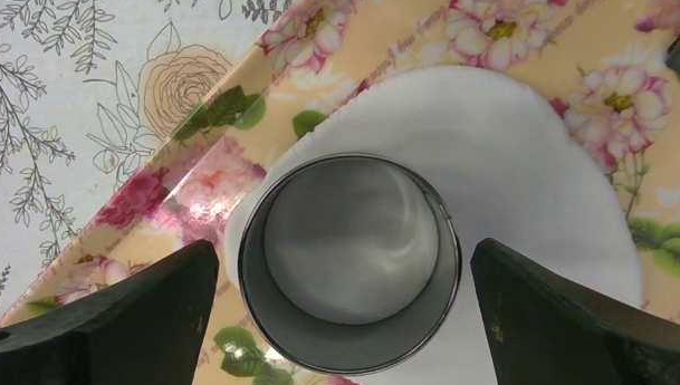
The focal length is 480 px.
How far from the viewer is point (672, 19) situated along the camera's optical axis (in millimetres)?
163

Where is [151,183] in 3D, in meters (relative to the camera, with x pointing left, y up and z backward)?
(0.068, 0.003, -0.175)

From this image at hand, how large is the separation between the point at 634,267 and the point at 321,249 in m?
0.116

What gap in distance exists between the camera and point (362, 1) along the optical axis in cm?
17.1

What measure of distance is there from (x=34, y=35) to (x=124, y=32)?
34mm

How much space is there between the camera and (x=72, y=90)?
0.592 ft

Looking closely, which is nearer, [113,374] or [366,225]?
[113,374]

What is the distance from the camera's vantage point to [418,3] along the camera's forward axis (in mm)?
171

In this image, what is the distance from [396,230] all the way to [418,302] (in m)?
0.028

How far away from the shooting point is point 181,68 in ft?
0.587

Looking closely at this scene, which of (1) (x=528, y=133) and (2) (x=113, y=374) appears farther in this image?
(1) (x=528, y=133)

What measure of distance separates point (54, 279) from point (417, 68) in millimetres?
154

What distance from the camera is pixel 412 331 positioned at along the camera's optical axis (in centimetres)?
16.2

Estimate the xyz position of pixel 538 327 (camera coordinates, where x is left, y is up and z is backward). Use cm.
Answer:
(-4.3, -2.9, -10.4)

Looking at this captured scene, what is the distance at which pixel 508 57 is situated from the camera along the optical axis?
17.3 centimetres

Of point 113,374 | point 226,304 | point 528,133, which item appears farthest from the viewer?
point 226,304

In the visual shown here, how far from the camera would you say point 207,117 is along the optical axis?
0.555 feet

